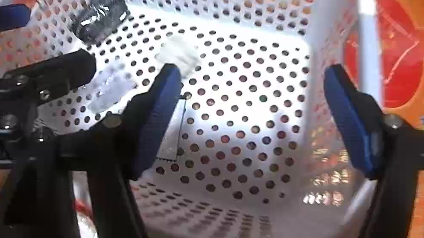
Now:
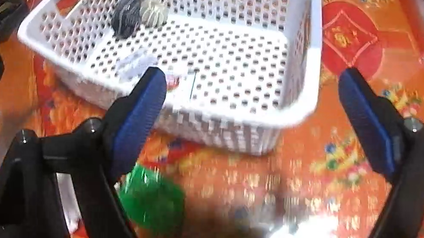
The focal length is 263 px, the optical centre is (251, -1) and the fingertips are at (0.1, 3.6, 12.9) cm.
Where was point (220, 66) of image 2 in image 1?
[219, 90]
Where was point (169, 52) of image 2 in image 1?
[152, 66]
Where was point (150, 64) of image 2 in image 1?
[129, 83]
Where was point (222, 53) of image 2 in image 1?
[222, 68]
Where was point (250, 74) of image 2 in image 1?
[260, 101]
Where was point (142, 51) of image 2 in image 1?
[119, 64]
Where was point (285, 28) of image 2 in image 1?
[307, 34]
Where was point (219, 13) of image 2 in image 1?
[217, 11]
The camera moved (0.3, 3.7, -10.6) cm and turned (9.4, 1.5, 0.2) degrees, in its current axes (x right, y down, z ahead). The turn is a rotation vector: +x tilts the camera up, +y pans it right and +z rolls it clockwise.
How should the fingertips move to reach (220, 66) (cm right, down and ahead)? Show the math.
Match in image 1: (219, 90)
Lens distortion: small
With the camera's turn undone = (219, 90) rotated by (-9.4, -1.5, -0.2) degrees = (210, 142)
Shift in y = 142 - 66 = 76 px
Pixels from centre = 142 - (-1) = 143 px
Depth = (focal length * move down - pixels from centre * move ahead) / shift = (263 * 3.7 - 143 * (-10.6)) / 76 = (973.1 - (-1515.8)) / 76 = 2488.9 / 76 = 32.7 cm
Right of the camera: about -4.0 cm
Down from the camera: about 8.6 cm
From the fingertips = (right, down, depth) - fingertips = (-4.0, 8.6, 32.7) - (0.1, 3.6, 12.9) = (-4.1, 5.0, 19.8) cm
Would closing now pinch that exact spot? no
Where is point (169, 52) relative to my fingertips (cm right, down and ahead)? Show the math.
Match in image 1: (152, 66)
Lens distortion: significant, but it mostly cancels in the depth
With the camera's turn undone = (152, 66) rotated by (-9.4, -1.5, -0.2) degrees = (138, 116)
Shift in y = 116 - 52 = 64 px
Pixels from centre = 116 - (-1) = 117 px
Depth = (focal length * move down - pixels from centre * move ahead) / shift = (263 * 3.7 - 117 * (-10.6)) / 64 = (973.1 - (-1240.2)) / 64 = 2213.3 / 64 = 34.6 cm
Right of the camera: about -11.3 cm
Down from the camera: about 7.3 cm
From the fingertips = (right, down, depth) - fingertips = (-11.3, 7.3, 34.6) - (0.1, 3.6, 12.9) = (-11.4, 3.7, 21.7) cm
Would closing now pinch that exact spot? no
